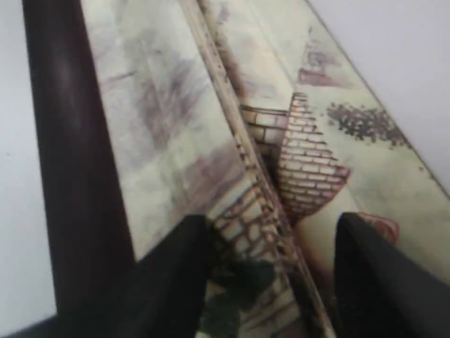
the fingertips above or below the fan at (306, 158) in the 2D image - Below
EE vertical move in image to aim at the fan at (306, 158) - Up
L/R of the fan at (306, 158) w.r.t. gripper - Right
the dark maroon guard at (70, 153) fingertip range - 6.5 cm
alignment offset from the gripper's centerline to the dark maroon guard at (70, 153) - 5.9 cm left, 2.3 cm up
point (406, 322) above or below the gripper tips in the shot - Below
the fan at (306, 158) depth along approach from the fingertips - 2.3 cm
